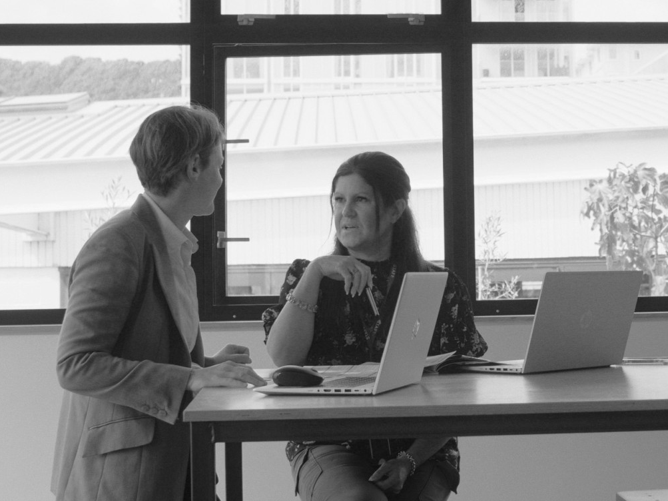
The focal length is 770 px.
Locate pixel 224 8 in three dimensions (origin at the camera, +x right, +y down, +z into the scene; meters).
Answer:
(-0.46, -1.00, 3.20)

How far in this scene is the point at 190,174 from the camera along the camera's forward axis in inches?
67.8

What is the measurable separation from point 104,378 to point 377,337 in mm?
811

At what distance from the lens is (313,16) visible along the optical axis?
3.20 m

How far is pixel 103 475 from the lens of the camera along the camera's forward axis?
149 centimetres

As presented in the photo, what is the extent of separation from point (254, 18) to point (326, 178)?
725 mm

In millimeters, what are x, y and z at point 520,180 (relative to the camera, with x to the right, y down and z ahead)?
(790, -295, 3286)

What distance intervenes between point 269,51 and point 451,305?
5.23ft

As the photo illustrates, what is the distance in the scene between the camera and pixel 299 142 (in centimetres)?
324

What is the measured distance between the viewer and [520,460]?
3.10 metres

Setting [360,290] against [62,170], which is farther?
[62,170]

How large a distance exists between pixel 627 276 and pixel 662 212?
70.1 inches

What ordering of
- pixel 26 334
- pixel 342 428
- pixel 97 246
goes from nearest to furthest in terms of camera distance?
1. pixel 342 428
2. pixel 97 246
3. pixel 26 334

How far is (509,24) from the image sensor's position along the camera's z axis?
3.27 m

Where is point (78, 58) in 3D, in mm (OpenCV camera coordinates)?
(-1063, -798, 3193)

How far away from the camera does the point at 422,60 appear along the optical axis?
3274mm

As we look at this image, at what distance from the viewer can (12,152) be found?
3.18 meters

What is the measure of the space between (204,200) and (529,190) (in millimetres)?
1896

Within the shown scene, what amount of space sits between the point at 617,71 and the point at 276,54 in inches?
57.5

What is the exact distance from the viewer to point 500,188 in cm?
328

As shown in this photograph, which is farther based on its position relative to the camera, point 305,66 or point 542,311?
point 305,66

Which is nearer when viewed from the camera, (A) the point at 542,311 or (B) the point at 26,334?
(A) the point at 542,311

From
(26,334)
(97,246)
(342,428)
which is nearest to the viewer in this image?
(342,428)
